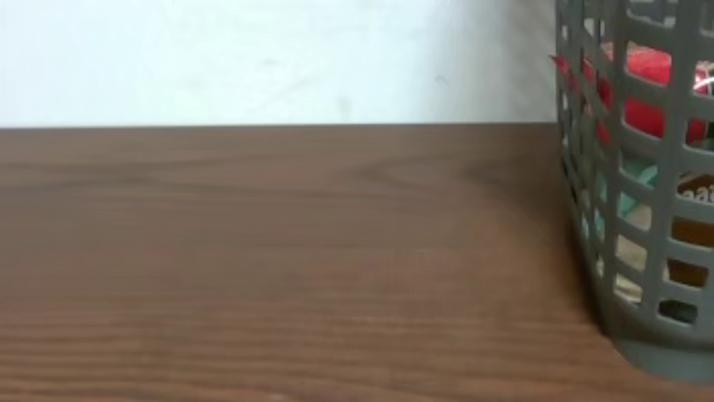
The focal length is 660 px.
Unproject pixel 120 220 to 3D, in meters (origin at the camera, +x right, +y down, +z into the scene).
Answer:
(-0.167, 0.015, 0.495)

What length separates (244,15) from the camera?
1.932 ft

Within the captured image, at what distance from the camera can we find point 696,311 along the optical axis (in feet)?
0.94

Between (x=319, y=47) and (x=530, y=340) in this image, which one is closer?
(x=530, y=340)

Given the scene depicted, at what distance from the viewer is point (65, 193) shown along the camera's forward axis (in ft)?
1.75

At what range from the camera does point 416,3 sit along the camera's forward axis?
0.57 metres

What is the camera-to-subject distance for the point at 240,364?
35.5cm

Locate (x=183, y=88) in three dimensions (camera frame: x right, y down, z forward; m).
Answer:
(-0.155, -0.102, 0.627)

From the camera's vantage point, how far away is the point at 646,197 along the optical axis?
0.27 m

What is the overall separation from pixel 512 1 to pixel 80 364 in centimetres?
42.5

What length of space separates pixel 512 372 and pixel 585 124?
13.3 centimetres

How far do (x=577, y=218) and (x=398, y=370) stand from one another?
0.15 meters

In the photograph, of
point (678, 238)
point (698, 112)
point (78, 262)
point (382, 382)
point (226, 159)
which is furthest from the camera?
point (226, 159)

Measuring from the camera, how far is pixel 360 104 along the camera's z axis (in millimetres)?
618

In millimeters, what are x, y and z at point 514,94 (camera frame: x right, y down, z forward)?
(146, -98, 598)

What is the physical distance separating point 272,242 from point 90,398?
15.5cm

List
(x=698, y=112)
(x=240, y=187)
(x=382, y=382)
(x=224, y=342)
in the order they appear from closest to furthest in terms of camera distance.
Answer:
(x=698, y=112)
(x=382, y=382)
(x=224, y=342)
(x=240, y=187)

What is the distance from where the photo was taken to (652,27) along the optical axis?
0.761ft

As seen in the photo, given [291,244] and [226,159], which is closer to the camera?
[291,244]

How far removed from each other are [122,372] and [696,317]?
289 mm

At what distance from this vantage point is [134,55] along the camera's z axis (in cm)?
61.7

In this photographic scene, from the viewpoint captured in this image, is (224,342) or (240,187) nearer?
(224,342)

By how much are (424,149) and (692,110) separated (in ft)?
1.13
